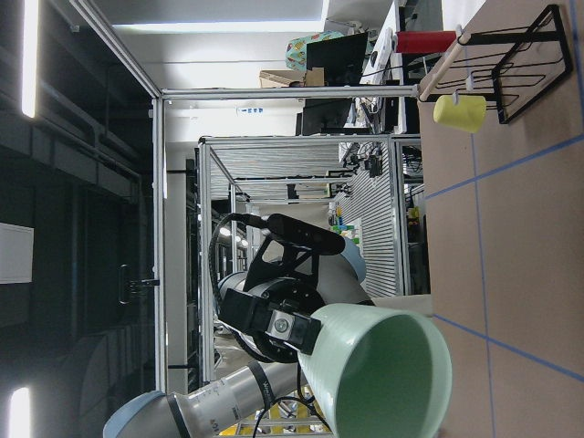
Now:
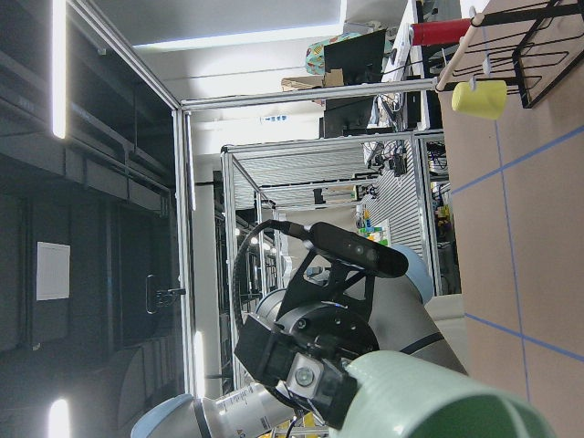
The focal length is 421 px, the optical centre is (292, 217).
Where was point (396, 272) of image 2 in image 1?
moved
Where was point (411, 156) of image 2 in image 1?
[386, 158]
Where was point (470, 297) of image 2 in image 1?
[439, 298]
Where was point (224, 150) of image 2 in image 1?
[201, 141]
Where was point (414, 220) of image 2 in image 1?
[387, 221]
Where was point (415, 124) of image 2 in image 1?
[392, 127]
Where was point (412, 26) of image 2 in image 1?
[397, 33]
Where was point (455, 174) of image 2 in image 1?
[431, 180]
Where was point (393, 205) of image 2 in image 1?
[367, 205]
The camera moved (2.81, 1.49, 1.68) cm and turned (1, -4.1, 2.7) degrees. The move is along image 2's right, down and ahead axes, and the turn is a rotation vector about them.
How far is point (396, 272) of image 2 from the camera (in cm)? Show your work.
Same point in image 1: it moved, so can't triangulate
Depth by eye ≈ 33.1 cm
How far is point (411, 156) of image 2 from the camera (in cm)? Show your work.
Same point in image 1: (386, 158)
Lens distortion: small
With the camera's turn undone = (386, 158) rotated by (-1, 4.1, -2.7) degrees = (415, 159)
Parallax in x = 415 - 411 = 4 px, too small to triangulate
Depth by eye ≈ 210.3 cm
